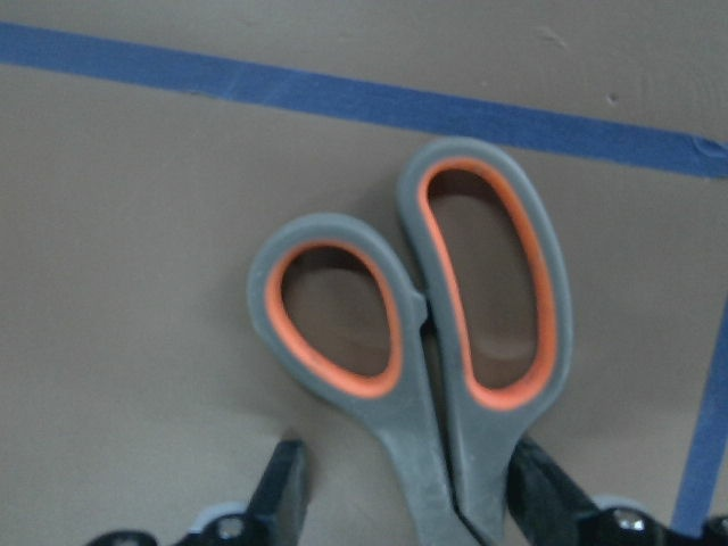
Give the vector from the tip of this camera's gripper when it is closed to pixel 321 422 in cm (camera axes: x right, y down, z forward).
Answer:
(-2.4, -1.7, -1.4)

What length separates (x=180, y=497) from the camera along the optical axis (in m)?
0.150

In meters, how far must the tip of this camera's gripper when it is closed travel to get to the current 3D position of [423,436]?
0.024

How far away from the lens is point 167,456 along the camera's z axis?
14.8cm

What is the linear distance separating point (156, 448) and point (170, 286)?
4.7 cm

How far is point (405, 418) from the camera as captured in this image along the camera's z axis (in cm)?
14.1

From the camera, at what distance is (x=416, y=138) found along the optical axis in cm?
13.5

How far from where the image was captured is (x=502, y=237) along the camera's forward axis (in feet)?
0.453

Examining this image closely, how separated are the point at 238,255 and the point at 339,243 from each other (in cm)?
2.7

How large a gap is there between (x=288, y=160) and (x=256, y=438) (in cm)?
7.6

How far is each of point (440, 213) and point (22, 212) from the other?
4.36 inches

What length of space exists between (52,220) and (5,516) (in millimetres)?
88

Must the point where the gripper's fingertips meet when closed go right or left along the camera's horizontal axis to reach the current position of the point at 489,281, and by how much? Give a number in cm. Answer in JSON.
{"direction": "right", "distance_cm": 2.1}

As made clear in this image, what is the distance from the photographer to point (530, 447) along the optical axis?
143 millimetres

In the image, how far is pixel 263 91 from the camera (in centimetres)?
13.4

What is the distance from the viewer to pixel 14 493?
0.150m

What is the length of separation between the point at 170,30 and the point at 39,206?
0.058 m

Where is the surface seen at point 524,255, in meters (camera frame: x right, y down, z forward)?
(0.042, -0.005, 0.138)

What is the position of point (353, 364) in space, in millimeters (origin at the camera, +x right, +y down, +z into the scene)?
(-3, 24, 143)

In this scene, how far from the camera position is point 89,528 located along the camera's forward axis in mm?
152

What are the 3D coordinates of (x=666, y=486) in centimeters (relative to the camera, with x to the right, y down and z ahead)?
(8.4, 5.9, 14.7)
